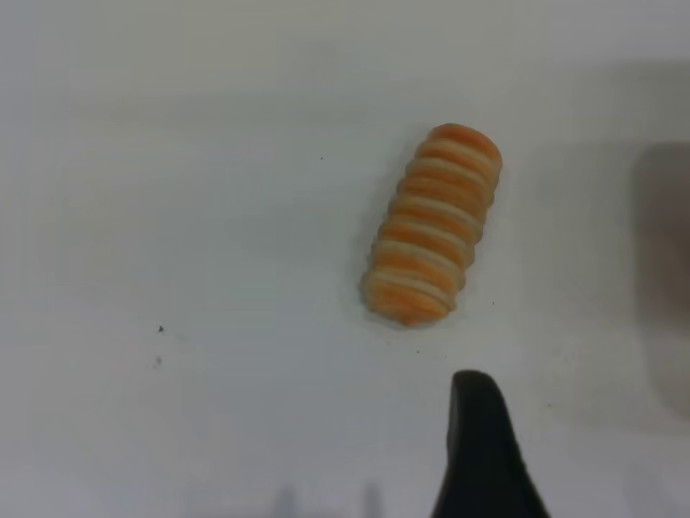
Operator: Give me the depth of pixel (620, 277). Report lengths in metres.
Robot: Somewhere near 0.43m.
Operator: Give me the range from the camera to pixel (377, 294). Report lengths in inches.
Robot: Looks like 15in.
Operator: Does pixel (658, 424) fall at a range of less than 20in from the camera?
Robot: Yes.
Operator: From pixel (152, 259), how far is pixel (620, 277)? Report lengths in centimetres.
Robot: Estimated: 30cm.
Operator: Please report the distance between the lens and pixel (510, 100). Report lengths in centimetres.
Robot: The camera is 48cm from pixel (510, 100).
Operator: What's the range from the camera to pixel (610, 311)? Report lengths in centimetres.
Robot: About 42cm.
